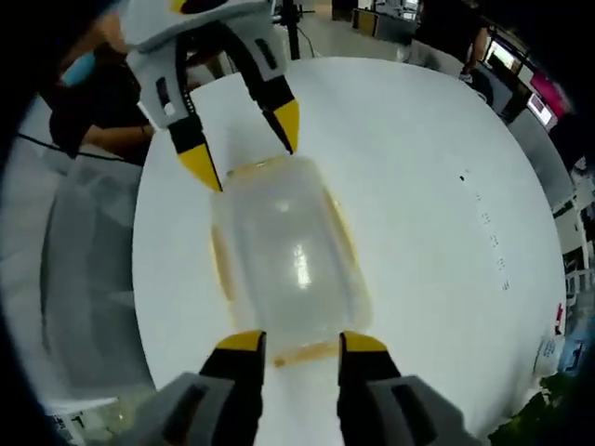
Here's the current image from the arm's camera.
> Would you say the spot at (x=427, y=381) or the spot at (x=377, y=153) is farther from the camera?
A. the spot at (x=427, y=381)
B. the spot at (x=377, y=153)
B. the spot at (x=377, y=153)
> Length of the straight line joining the spot at (x=377, y=153) and the spot at (x=344, y=209)?
A. 16.9 cm
B. 11.6 cm
B. 11.6 cm
> From the camera, how far is the spot at (x=213, y=236)?
A. 51.1 cm
B. 23.9 cm
B. 23.9 cm
> Say whether the spot at (x=317, y=371) sits closer to the lens than the spot at (x=344, y=209) does.
A. Yes
B. No
A. Yes
> How far from the camera would you say the spot at (x=321, y=198) is?
A. 17.2 cm
B. 48.8 cm
C. 34.5 cm
D. 24.4 cm
D. 24.4 cm
> Estimate how far the spot at (x=213, y=236) lies from the spot at (x=427, y=381) in the physical scene.
A. 144.4 cm
B. 34.9 cm
C. 71.0 cm
B. 34.9 cm
> Please give distance of the spot at (x=317, y=371) from the spot at (x=321, y=198).
A. 76.2 cm
B. 144.8 cm
C. 40.1 cm
D. 21.1 cm
D. 21.1 cm
> How far is the spot at (x=177, y=322) from where the picture was taken?
A. 20.7 cm
B. 39.9 cm
A. 20.7 cm
